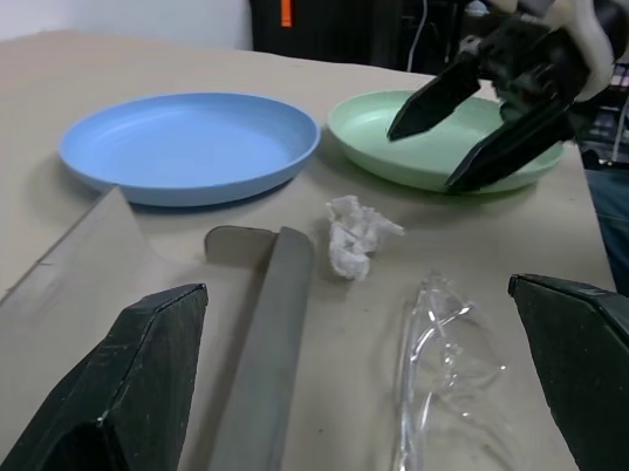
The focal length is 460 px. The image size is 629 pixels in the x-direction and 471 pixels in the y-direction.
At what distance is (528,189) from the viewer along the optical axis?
30.7 cm

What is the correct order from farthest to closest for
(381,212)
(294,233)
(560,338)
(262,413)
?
(381,212), (294,233), (262,413), (560,338)

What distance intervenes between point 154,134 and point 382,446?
0.986ft

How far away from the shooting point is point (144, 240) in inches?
8.86

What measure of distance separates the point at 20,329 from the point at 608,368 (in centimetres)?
15.3

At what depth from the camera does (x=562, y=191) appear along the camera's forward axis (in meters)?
0.31

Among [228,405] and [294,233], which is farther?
[294,233]

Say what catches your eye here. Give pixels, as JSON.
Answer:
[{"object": "glasses", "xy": [446, 335]}]

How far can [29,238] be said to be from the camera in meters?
0.26

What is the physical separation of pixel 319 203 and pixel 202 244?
0.08 metres

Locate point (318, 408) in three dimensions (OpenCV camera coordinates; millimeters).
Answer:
(1, 63, 167)

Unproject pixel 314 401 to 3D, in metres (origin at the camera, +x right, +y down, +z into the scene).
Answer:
(0.000, 0.061, 0.170)

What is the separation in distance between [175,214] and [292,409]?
0.15 metres

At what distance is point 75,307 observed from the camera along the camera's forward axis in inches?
6.62

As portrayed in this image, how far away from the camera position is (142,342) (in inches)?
2.73

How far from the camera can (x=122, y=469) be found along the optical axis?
6.0cm

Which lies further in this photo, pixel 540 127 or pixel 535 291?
pixel 540 127

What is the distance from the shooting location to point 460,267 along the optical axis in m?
0.24
